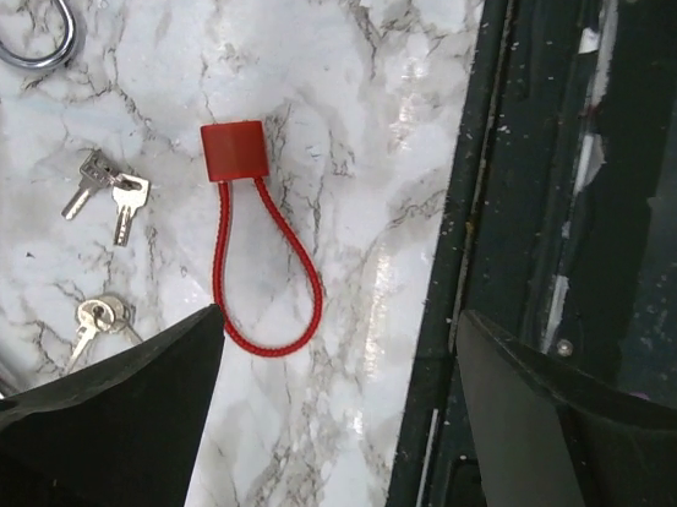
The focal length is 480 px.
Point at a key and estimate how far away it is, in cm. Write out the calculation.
Position in the image: (100, 173)
Edges: (66, 205), (111, 160)
Size in pixels = sqrt((111 - 66)**2 + (205 - 160)**2) = 64 px
Physical size ~ 3.5 cm
Depth = focal length * physical size / size in pixels = 480 * 3.5 / 64 = 26.2 cm
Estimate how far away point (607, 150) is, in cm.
32.1
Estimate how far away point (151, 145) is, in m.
0.271
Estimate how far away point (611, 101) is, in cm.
31.8
